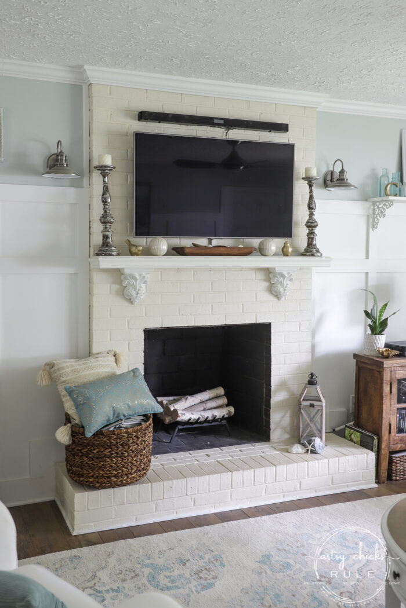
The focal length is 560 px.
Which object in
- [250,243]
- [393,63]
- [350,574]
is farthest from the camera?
[250,243]

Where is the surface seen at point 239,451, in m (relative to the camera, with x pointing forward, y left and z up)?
(3.48, -0.23, -0.92)

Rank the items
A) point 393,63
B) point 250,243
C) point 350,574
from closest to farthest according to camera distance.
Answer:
1. point 350,574
2. point 393,63
3. point 250,243

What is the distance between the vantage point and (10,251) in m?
3.12

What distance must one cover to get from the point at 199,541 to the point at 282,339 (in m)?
1.46

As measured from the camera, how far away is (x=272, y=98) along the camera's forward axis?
3.57 metres

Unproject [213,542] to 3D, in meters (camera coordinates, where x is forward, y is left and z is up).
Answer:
(2.74, -0.05, -1.17)

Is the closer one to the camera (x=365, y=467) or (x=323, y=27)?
(x=323, y=27)

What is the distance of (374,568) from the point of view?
8.31 feet

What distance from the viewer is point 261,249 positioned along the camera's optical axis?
3.51 meters

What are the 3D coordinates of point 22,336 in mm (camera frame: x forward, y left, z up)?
(3176, 1020, -182)

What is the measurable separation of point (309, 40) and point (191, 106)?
91 cm

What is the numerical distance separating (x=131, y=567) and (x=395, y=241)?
2.94 metres

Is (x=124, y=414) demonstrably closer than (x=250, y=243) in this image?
Yes

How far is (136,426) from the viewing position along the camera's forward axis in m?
2.94

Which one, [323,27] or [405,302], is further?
[405,302]

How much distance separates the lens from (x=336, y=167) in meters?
3.92

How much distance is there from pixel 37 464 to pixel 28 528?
422 mm

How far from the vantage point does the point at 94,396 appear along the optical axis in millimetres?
2807

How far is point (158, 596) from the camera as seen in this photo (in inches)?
58.1

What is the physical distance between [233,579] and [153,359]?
5.60 feet

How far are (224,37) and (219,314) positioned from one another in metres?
1.61

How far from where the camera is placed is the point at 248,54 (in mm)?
2887
